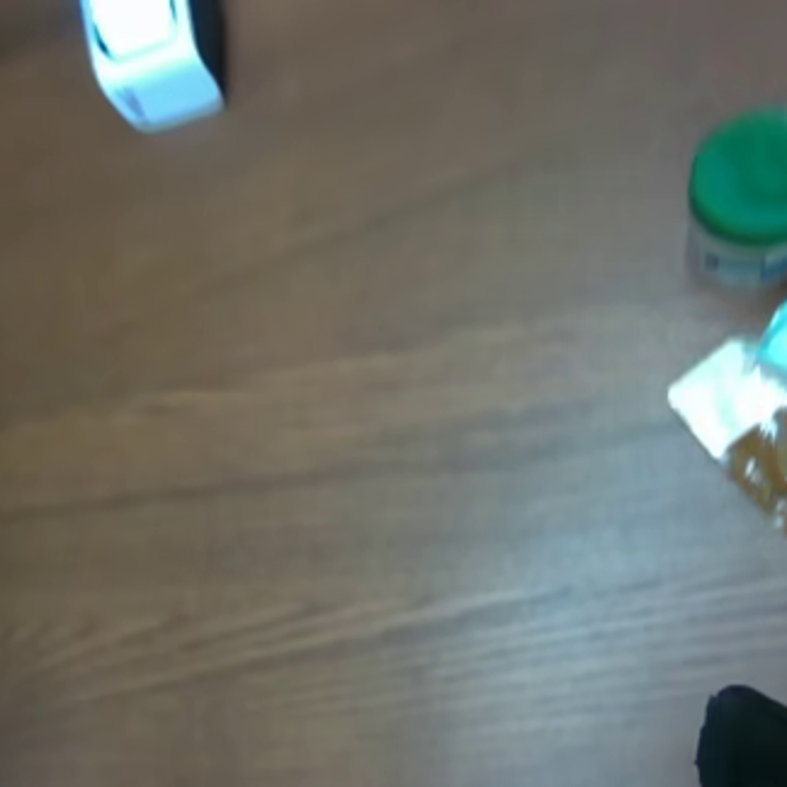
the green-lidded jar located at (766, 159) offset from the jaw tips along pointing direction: 32.9 cm
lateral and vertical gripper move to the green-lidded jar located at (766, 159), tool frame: 21.1 cm to the right; 3.5 cm up
